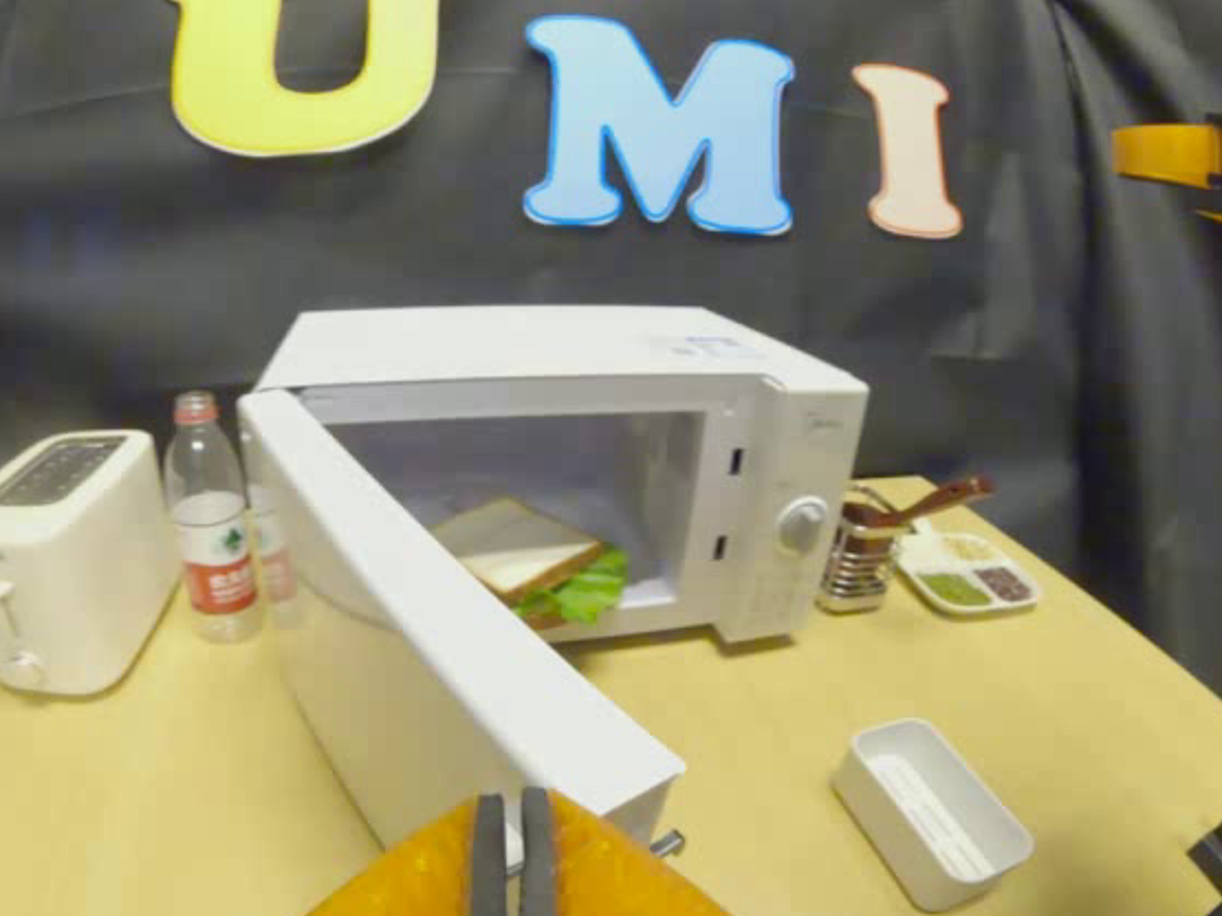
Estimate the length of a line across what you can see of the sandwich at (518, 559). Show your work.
Real size: about 17.5 cm
Opposite edges: (440, 523), (611, 604)
Size in pixels = sqrt((611 - 440)^2 + (604 - 523)^2) = 189 px
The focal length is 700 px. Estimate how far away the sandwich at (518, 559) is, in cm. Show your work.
Depth = focal length * real size / size in pixels = 700 * 17.5 / 189 = 64.8 cm
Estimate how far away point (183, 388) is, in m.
0.73
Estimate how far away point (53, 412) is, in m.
0.70
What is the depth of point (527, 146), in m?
0.75
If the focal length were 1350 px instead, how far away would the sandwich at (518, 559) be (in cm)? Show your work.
Depth = focal length * real size / size in pixels = 1350 * 17.5 / 189 = 125.0 cm
